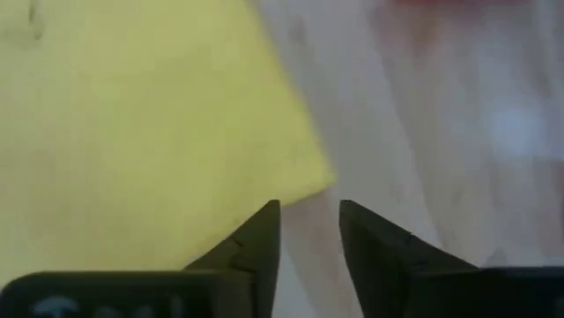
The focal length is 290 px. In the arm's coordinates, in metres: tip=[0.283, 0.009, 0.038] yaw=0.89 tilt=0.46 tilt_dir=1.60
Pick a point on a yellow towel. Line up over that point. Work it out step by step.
Yellow towel: at (157, 137)
Where the gripper would land: (266, 186)
Error right in the image ~ -0.056 m
Error up in the image ~ 0.028 m
Image right, in the arm's axes = (cos(yaw), sin(yaw)) = (cos(0.89), sin(0.89)) = (0.629, 0.777)
Image up, in the arm's axes = (-sin(yaw), cos(yaw)) = (-0.777, 0.629)
Move = error right * image right + error up * image up = -0.056 * (0.629, 0.777) + 0.028 * (-0.777, 0.629) = (-0.057, -0.026) m
Target = tip + move = (0.283, 0.009) + (-0.057, -0.026) = (0.226, -0.017) m
Length of the move = sqrt((-0.057)**2 + (-0.026)**2) = 0.063 m
Lined up before moving (within 0.02 m)? 0.063 >= 0.02, so no
